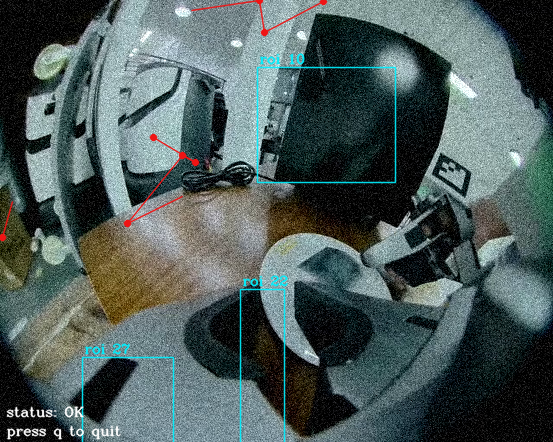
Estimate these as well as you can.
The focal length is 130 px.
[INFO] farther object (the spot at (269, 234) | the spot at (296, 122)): The spot at (296, 122)
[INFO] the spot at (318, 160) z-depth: 11.1 inches
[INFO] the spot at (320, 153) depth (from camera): 10.8 inches
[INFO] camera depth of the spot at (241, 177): 12.3 inches
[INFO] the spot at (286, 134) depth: 10.8 inches
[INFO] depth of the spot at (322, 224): 10.3 inches
